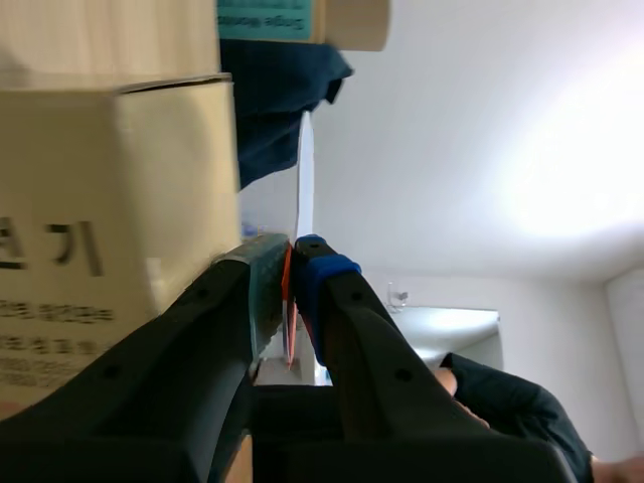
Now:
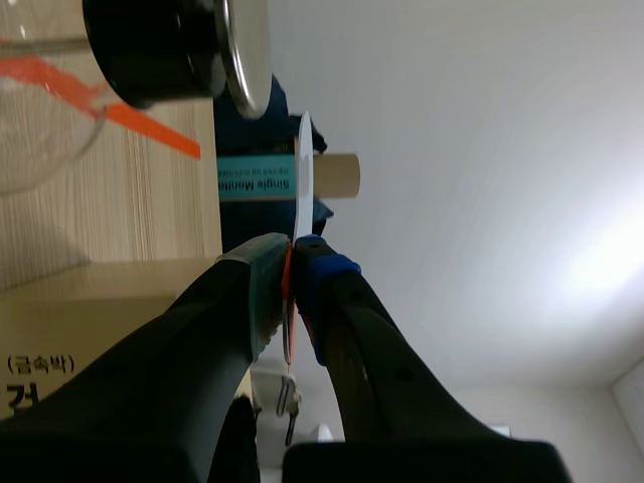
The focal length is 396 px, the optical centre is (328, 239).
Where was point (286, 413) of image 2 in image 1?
hidden
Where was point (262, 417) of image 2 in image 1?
hidden
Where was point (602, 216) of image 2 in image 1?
out of view
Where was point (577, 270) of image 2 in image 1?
[605, 168]
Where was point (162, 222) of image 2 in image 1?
[139, 44]
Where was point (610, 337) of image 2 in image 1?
[617, 241]
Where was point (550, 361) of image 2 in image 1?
[551, 259]
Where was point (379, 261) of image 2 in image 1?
[395, 140]
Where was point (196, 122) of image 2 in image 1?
out of view
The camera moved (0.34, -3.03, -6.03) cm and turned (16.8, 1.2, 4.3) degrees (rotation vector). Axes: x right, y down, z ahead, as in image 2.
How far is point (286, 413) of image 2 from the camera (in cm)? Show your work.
Same point in image 1: hidden, so can't triangulate
Depth: about 254.7 cm
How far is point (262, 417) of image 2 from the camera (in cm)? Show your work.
Same point in image 1: hidden, so can't triangulate
Depth: about 260.2 cm
